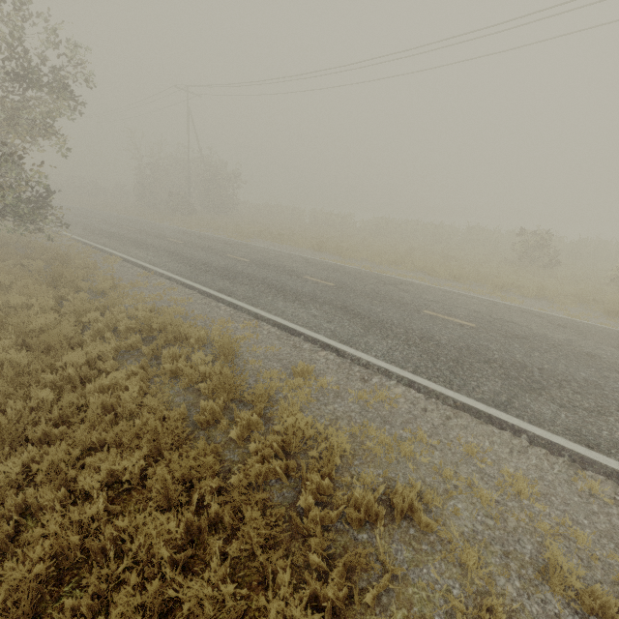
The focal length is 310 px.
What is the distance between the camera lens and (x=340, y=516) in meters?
3.78

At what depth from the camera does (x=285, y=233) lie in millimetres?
23750

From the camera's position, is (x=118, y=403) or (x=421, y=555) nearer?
(x=421, y=555)

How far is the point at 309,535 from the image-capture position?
11.9 feet

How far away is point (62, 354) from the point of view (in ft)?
21.7

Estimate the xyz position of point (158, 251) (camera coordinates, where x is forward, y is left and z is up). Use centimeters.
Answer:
(1554, 760, 289)

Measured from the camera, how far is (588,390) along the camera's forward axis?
615 centimetres

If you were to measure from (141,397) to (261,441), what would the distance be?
276 cm

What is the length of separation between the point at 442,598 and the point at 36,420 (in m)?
6.19

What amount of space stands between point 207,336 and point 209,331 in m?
0.16

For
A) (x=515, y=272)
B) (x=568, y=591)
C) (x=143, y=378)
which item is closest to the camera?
(x=568, y=591)

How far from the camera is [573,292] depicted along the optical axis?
40.9 feet

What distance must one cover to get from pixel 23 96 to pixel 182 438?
41.2 ft

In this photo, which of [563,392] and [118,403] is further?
[563,392]

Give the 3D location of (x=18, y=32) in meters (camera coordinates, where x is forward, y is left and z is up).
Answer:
(8.91, 8.37, 7.98)

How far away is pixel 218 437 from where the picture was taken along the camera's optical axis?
4.85 m

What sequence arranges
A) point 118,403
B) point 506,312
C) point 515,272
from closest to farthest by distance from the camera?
point 118,403 < point 506,312 < point 515,272

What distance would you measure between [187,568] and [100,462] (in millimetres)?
1885

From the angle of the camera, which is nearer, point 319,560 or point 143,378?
point 319,560

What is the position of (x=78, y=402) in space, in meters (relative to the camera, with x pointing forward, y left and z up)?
(5.23, 3.90, -1.58)

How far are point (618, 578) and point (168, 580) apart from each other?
4622mm

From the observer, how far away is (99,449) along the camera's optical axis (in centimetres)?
469

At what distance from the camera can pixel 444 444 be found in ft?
16.2
